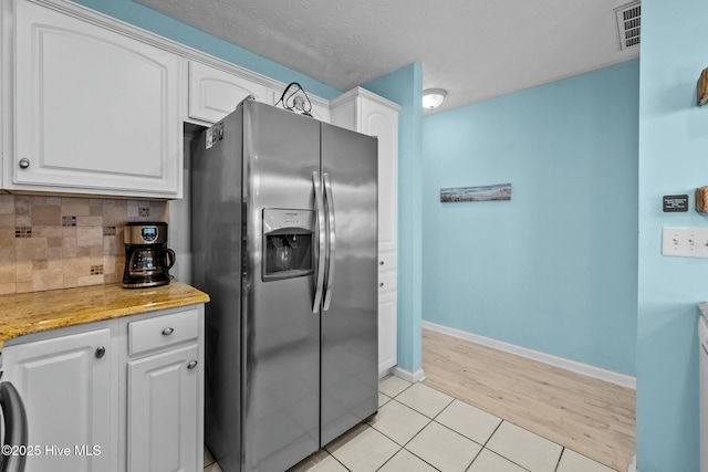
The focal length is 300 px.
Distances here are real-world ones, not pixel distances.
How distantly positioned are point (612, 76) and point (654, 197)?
1591 millimetres

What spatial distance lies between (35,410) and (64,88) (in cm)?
132

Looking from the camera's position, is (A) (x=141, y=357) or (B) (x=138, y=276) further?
(B) (x=138, y=276)

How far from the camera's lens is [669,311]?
148 cm

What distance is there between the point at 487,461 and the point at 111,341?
1.94 m

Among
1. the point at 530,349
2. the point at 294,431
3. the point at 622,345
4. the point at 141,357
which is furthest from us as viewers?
the point at 530,349

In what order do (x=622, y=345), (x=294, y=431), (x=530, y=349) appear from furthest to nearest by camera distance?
(x=530, y=349), (x=622, y=345), (x=294, y=431)

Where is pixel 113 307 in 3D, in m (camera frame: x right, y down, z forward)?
(-0.98, 0.29, 1.24)

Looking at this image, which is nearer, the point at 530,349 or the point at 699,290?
the point at 699,290

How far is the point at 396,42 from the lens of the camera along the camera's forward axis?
7.21 feet

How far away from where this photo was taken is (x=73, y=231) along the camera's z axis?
1655mm

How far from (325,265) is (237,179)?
24.2 inches

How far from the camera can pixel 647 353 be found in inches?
59.9

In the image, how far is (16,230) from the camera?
4.97 ft

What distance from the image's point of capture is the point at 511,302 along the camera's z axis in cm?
304

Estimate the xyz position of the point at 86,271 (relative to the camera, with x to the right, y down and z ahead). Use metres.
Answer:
(-1.48, 0.20, 1.69)

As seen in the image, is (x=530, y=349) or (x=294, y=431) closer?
(x=294, y=431)

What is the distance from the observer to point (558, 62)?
2.46m

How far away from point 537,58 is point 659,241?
1.70 metres

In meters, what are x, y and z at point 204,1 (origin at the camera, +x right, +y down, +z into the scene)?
(-0.89, -1.39, 1.81)

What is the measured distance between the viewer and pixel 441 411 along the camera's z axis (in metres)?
2.11

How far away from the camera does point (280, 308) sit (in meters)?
1.48

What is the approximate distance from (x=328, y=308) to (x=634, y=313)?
246 cm
